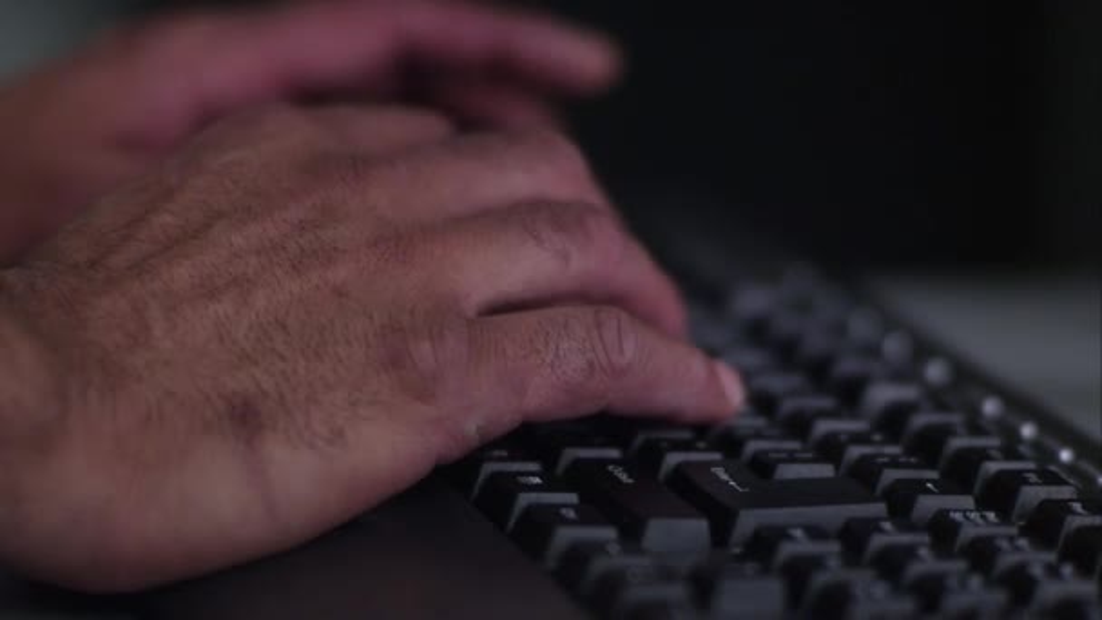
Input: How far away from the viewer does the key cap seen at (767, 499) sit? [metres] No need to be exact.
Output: approximately 0.33 m
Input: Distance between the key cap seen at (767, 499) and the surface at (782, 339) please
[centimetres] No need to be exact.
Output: approximately 10 cm
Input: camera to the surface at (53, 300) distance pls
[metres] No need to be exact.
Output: approximately 0.34 m
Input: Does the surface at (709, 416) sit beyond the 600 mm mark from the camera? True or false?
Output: false
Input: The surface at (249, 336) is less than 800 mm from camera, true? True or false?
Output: true
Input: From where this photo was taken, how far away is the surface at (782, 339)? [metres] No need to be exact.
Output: approximately 0.43 m
